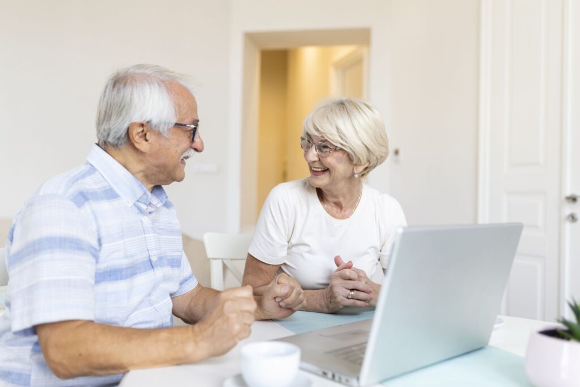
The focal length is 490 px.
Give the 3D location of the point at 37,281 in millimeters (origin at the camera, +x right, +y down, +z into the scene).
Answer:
(-421, 147, 823)

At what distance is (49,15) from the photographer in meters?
4.25

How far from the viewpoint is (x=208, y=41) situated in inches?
173

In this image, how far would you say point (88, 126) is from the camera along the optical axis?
4324 millimetres

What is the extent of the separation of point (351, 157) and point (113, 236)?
2.74 ft

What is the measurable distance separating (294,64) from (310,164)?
641 cm

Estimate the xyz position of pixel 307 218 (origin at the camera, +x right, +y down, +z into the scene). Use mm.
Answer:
(55, 79, 1571)

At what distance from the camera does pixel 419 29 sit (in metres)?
3.89

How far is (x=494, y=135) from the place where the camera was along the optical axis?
314cm

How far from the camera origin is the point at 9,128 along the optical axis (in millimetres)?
4238

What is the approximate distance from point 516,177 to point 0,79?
4.12m

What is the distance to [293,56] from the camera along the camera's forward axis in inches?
310

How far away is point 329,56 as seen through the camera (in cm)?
586

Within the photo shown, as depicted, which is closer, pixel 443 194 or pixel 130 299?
pixel 130 299

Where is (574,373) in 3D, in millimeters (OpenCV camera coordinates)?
(390, 246, 677)

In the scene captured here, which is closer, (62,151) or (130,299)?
(130,299)

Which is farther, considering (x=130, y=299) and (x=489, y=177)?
(x=489, y=177)

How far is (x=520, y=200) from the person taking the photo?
9.55 ft

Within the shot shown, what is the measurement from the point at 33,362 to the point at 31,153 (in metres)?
3.83

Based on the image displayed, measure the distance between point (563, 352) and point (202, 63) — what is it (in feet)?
13.5

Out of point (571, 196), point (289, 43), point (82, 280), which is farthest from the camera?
point (289, 43)

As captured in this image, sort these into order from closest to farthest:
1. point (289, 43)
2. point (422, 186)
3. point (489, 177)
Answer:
point (489, 177)
point (422, 186)
point (289, 43)

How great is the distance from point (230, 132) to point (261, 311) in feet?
11.0
